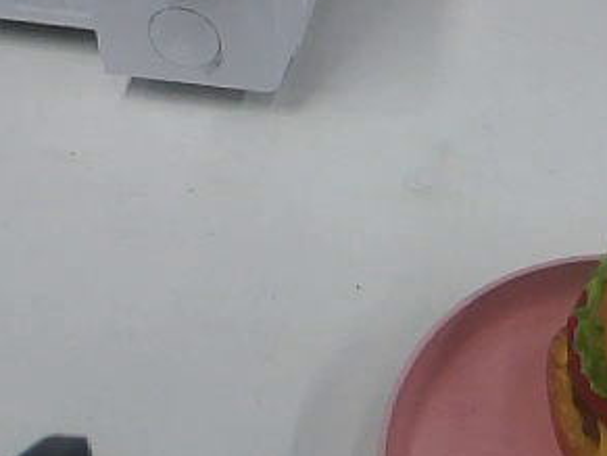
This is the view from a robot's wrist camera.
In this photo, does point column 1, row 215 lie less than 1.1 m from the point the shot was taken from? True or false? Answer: true
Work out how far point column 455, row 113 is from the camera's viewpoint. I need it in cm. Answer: 54.4 cm
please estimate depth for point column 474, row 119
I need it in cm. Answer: 54.0 cm
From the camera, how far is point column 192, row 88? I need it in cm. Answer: 56.4 cm
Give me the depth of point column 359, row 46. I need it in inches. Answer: 23.1 in
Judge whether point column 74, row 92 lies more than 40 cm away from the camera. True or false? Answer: true
